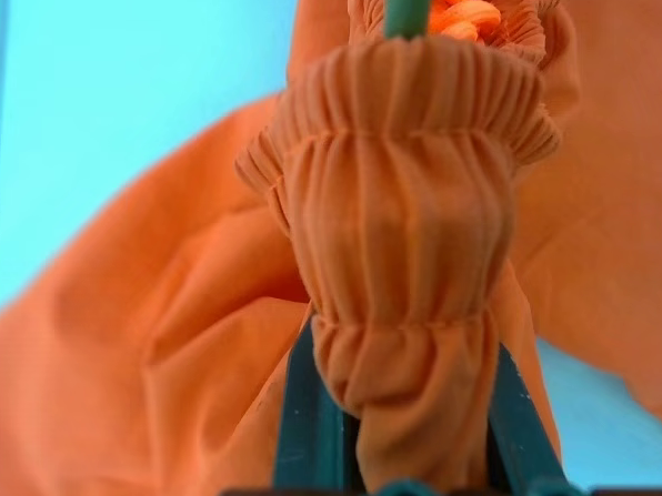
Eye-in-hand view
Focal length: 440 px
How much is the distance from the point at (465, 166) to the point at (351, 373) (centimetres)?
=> ~3.2 cm
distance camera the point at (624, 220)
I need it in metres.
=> ~0.155 m
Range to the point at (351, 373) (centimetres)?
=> ~6.0 cm
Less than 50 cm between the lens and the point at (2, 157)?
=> yes
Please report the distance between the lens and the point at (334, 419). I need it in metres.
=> ~0.062 m
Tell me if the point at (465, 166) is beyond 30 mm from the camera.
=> yes
